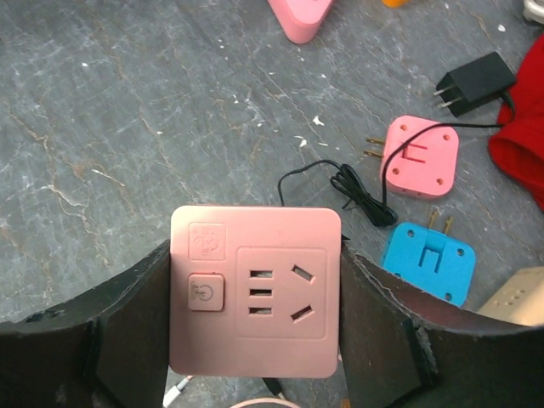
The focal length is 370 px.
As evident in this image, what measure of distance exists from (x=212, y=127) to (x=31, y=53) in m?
0.197

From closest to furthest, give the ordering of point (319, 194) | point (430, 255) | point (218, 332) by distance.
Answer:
point (218, 332), point (430, 255), point (319, 194)

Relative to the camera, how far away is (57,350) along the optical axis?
0.056m

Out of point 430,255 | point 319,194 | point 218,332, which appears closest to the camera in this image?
point 218,332

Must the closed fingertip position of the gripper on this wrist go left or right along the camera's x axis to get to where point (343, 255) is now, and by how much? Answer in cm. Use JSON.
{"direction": "right", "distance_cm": 3.1}

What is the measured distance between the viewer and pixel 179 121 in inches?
12.93

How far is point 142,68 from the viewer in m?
0.342

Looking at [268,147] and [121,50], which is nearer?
[268,147]

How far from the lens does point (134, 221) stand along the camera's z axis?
305 millimetres

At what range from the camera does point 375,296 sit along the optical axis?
0.092 m

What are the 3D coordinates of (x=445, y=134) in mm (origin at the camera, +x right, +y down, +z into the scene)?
(144, -58, 309)

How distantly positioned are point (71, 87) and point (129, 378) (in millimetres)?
330

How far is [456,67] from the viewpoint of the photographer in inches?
13.53

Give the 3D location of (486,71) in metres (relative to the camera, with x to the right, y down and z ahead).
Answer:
(0.181, -0.111, 0.314)

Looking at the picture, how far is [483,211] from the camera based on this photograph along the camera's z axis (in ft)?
1.016

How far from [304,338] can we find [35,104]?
13.42 inches

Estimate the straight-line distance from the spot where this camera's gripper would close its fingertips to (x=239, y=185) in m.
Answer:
0.169

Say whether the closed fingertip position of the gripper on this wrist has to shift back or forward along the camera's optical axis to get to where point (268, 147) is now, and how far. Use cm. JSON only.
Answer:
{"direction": "forward", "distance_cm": 17.3}

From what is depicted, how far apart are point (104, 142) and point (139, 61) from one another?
86mm

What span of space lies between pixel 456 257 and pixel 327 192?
0.362 ft

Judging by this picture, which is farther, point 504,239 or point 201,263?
point 504,239

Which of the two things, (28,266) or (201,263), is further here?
(28,266)

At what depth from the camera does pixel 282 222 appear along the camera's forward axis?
0.414 feet

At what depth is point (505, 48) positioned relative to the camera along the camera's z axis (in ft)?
1.148

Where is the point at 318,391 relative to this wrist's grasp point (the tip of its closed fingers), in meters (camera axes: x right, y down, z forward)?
(0.041, 0.123, 0.125)

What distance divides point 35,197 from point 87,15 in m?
0.189

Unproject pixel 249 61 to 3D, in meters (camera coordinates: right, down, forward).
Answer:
(-0.021, -0.134, 0.344)
